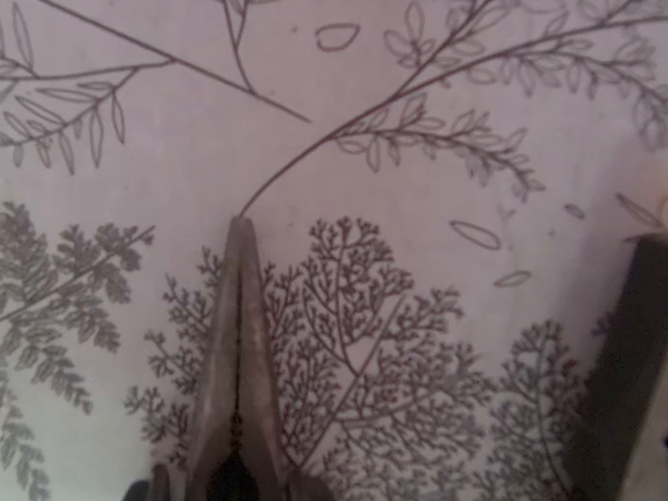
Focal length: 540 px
The range from the camera to the surface at <127, 302> is 90 millimetres.
The surface at <575, 246> appears at a camera distance of 102 millimetres.
A straight line from the surface at <449, 190> to the surface at <429, 1> would be 29 millimetres long.
The image puts the surface at <429, 1> at a depth of 89 millimetres.
